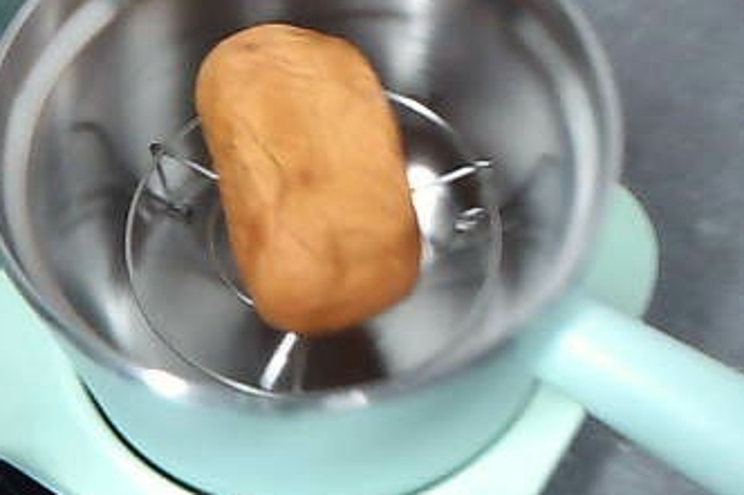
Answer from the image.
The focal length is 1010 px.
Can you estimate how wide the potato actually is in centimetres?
~4.8 centimeters
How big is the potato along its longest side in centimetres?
~8.4 centimeters
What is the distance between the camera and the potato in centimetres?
~24.5 centimeters
